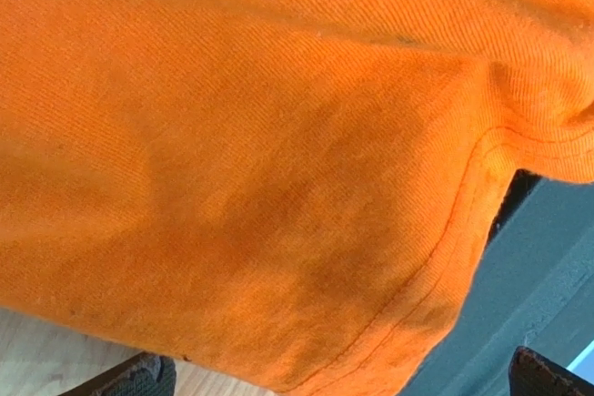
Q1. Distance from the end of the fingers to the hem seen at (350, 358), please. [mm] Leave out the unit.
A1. 9

